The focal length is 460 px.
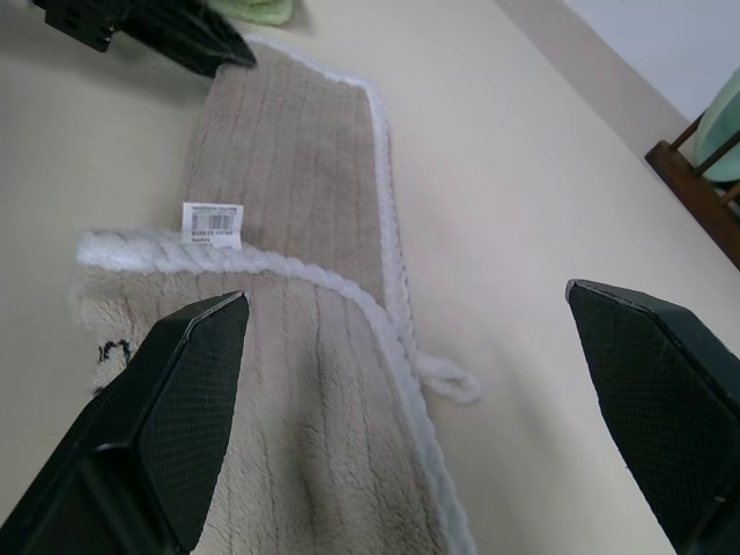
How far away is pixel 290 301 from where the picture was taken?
17.4 centimetres

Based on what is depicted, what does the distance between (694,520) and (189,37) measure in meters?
0.270

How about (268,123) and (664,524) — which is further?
(268,123)

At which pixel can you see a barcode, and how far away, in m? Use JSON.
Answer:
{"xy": [214, 223], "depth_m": 0.170}

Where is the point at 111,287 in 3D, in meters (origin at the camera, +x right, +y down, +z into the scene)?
(-0.074, 0.003, 0.134)

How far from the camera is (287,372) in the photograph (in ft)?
0.487

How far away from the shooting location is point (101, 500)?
5.5cm

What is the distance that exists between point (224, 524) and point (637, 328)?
4.16 inches

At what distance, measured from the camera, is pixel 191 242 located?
0.525 ft

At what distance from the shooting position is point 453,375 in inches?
8.11

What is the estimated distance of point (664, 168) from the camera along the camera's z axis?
44.1cm

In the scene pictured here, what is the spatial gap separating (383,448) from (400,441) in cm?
1.0

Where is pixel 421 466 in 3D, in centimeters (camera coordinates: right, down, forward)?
(2.0, 6.5, 15.6)

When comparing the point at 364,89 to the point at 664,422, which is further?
the point at 364,89

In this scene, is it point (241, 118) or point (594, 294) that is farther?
point (241, 118)

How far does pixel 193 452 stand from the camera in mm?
71

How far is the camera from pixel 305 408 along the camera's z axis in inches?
5.63

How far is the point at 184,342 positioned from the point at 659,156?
50.8 centimetres
